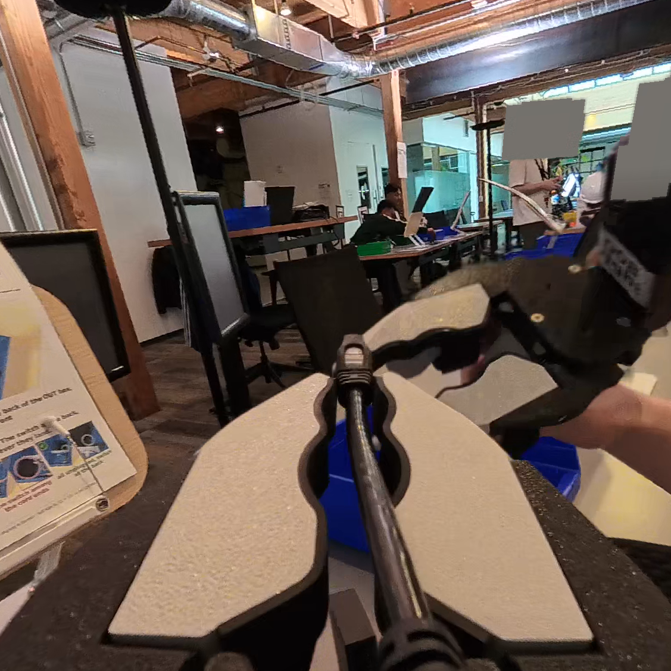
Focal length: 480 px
So how far away from us is point 292,347 in this picture? Answer: 461.9 cm.
Can you estimate how far point 314,575 is from point 357,578? Answer: 47.2 cm.
Estimate how far from the lens point 36,223 is. Answer: 447.8 cm.
Depth-wise, point 445,437 or point 314,575: which comes first? Answer: Point 314,575.
Which has the larger distance to the camera, point 357,578 or point 649,636? Answer: Point 357,578.
How far is point 267,526 from where the picture was taken? Answer: 7.6 cm.
I want to know how far point 267,526 is from point 36,223. Answer: 517.0 cm.
